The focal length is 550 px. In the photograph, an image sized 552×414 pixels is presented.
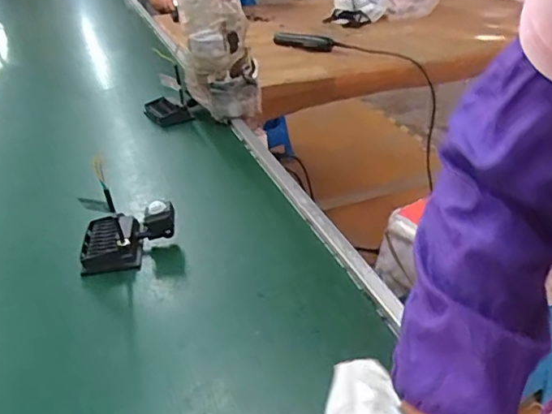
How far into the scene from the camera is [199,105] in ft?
3.967

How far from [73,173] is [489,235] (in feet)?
4.248

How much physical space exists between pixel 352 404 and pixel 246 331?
0.504ft

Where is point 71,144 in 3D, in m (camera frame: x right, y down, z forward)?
(-0.516, -0.157, 1.405)

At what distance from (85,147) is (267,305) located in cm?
94.0

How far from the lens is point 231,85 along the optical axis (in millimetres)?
1122

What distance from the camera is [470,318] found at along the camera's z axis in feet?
1.072

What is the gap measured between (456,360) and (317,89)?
1131 millimetres

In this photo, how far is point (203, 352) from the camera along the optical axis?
588mm

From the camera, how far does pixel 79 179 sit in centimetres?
145.2

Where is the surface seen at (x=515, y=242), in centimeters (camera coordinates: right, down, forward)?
(14.8, 2.2, 33.0)

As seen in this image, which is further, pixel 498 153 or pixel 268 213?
pixel 268 213

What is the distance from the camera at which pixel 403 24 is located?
1832 millimetres

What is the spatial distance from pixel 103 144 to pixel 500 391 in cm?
130.6

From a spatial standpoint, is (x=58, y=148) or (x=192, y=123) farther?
(x=58, y=148)

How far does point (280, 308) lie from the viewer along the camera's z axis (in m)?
0.643

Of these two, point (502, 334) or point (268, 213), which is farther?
point (268, 213)

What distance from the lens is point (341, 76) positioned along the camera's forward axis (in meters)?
1.414

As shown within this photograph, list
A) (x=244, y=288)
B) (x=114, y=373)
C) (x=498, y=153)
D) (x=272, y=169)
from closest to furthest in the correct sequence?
(x=498, y=153) < (x=114, y=373) < (x=244, y=288) < (x=272, y=169)

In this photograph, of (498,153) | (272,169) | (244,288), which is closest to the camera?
(498,153)

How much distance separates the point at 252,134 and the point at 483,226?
88.9cm

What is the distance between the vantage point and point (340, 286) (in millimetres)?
670

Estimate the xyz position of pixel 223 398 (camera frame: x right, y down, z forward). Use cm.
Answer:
(-5.1, 18.6, 53.8)
